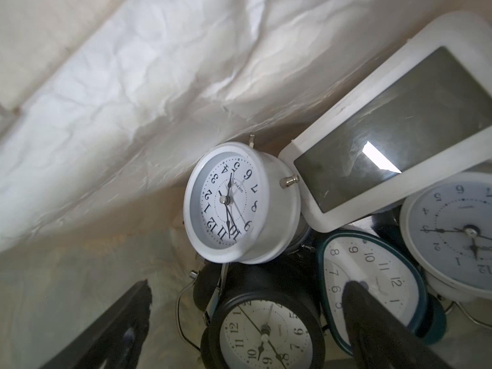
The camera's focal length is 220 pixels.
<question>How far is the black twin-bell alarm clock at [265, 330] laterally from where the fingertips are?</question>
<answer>0.013 metres right</answer>
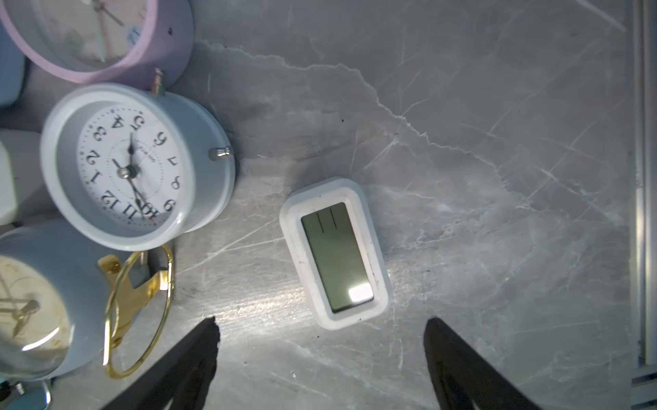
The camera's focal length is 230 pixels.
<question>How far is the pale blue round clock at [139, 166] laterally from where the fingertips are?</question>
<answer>0.101 metres left</answer>
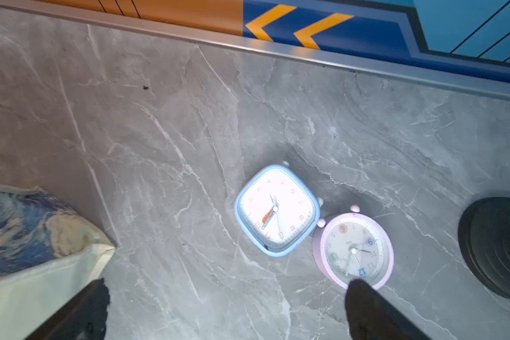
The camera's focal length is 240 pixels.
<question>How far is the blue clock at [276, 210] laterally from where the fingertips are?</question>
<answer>0.059 metres right</answer>
